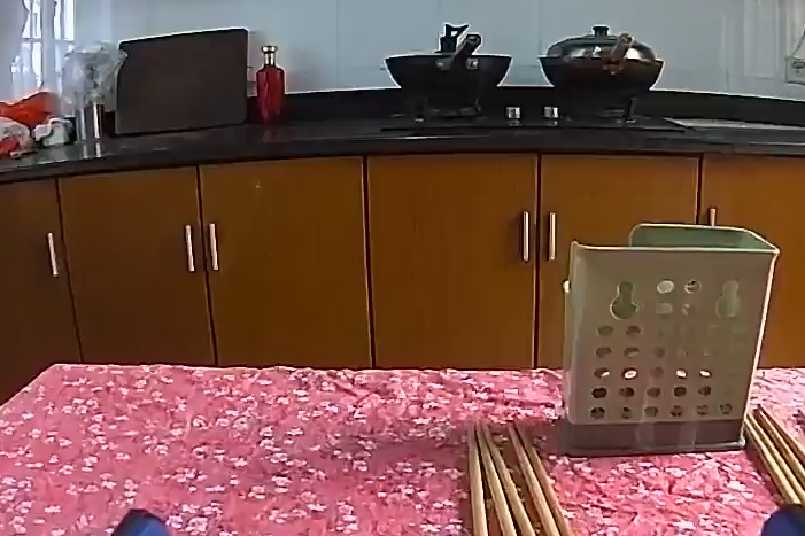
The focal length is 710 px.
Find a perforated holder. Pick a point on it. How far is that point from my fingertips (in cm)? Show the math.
Where the fingertips would meet: at (468, 504), depth ≈ 13.1 cm
Perforated holder: at (666, 315), depth ≈ 42.9 cm
Ahead = object depth - fingertip depth = 42.9 - 13.1 = 29.8 cm
Right of the fingertips ≈ 12.3 cm
Down from the fingertips ≈ -3.8 cm
Distance = √(ahead² + right² + down²) = √(29.8² + 12.3² + (-3.8)²) = 32.5 cm
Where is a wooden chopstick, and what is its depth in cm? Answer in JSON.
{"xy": [474, 471], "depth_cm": 43.7}
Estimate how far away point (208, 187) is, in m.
1.49
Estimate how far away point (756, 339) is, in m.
0.44
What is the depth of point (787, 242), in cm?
161.1
